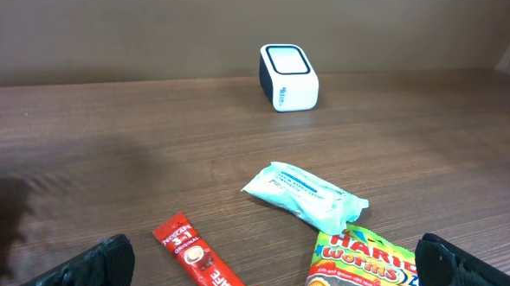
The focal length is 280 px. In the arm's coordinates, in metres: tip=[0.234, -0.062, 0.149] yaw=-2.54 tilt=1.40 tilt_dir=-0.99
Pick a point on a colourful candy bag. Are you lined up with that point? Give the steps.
Colourful candy bag: at (362, 274)
Spot straight below the gripper: below the picture
Offset right in the picture ≈ 0.088 m
Offset up in the picture ≈ 0.074 m
Picture right, in the arm's axes = (cos(yaw), sin(yaw)) = (cos(-2.54), sin(-2.54)) = (-0.824, -0.566)
Picture up, in the arm's axes = (-sin(yaw), cos(yaw)) = (0.566, -0.824)
Move = offset right · picture right + offset up · picture up = 0.088 · (-0.824, -0.566) + 0.074 · (0.566, -0.824) = (-0.031, -0.111) m
New position = tip + move = (0.234, -0.062) + (-0.031, -0.111) = (0.203, -0.173) m
Length of the move = √((-0.031)² + (-0.111)²) = 0.115 m
Lined up (within 0.02 m)? 0.115 ≥ 0.02, so no
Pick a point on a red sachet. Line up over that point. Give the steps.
Red sachet: at (218, 282)
Spot straight below the gripper: below the picture
Offset right in the picture ≈ -0.034 m
Offset up in the picture ≈ 0.071 m
Picture right, in the arm's axes = (cos(yaw), sin(yaw)) = (cos(-2.54), sin(-2.54)) = (-0.824, -0.566)
Picture up, in the arm's axes = (-sin(yaw), cos(yaw)) = (0.566, -0.824)
Move = offset right · picture right + offset up · picture up = -0.034 · (-0.824, -0.566) + 0.071 · (0.566, -0.824) = (0.068, -0.039) m
New position = tip + move = (0.234, -0.062) + (0.068, -0.039) = (0.302, -0.101) m
Length of the move = √(0.068² + (-0.039)²) = 0.078 m
Lined up already (within 0.02 m)? 0.078 ≥ 0.02, so no
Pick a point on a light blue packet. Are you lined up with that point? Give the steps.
Light blue packet: at (287, 187)
Spot straight below the gripper: below the picture
Offset right in the picture ≈ 0.027 m
Offset up in the picture ≈ 0.179 m
Picture right, in the arm's axes = (cos(yaw), sin(yaw)) = (cos(-2.54), sin(-2.54)) = (-0.824, -0.566)
Picture up, in the arm's axes = (-sin(yaw), cos(yaw)) = (0.566, -0.824)
Move = offset right · picture right + offset up · picture up = 0.027 · (-0.824, -0.566) + 0.179 · (0.566, -0.824) = (0.079, -0.163) m
New position = tip + move = (0.234, -0.062) + (0.079, -0.163) = (0.313, -0.225) m
Length of the move = √(0.079² + (-0.163)²) = 0.181 m
Lined up (within 0.02 m)? 0.181 ≥ 0.02, so no
